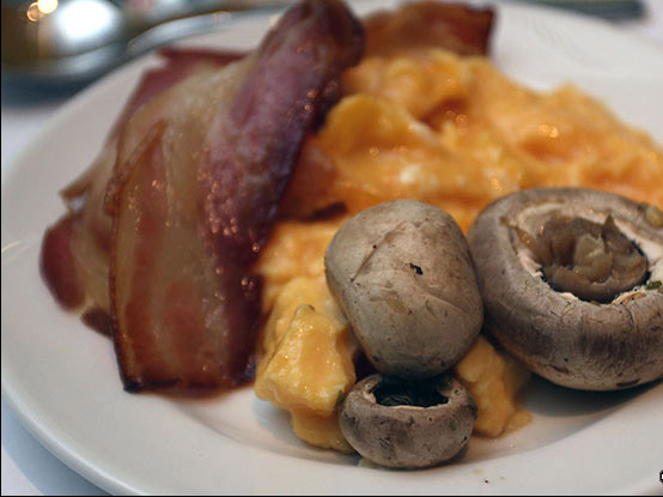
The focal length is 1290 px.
Query: Which is nearer to us in this shot, the mushroom at column 592, row 286 or the cutlery handle at column 589, row 4?
Result: the mushroom
Query: Report the depth value at the spot at column 474, row 268.
Result: around 0.301 meters
Query: Find the depth of the yellow food at column 449, row 171.
Result: around 0.342 meters
